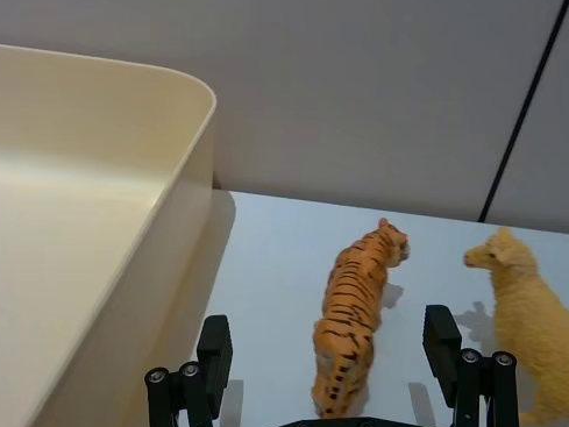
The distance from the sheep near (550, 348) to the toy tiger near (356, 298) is 0.078 m.
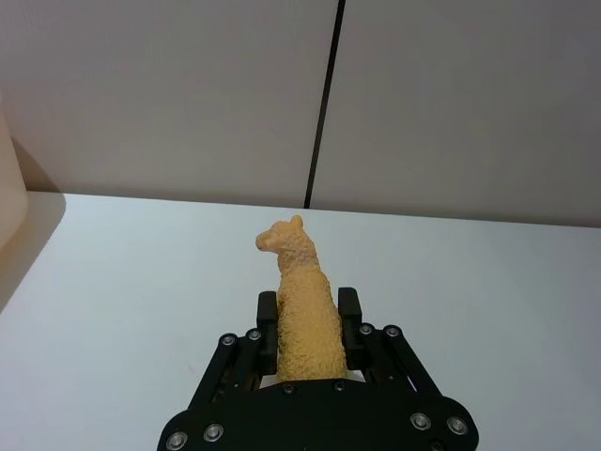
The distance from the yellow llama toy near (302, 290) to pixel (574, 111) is 0.286 m.
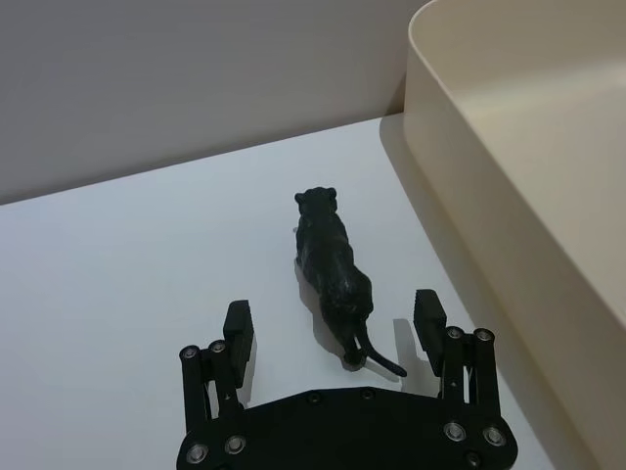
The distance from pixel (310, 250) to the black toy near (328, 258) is 0.012 m.
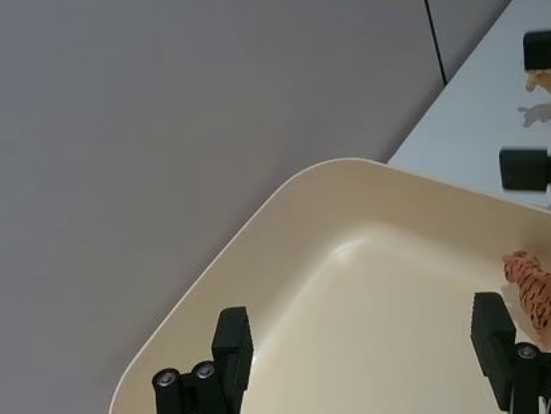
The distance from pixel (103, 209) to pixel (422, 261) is 0.224 m.
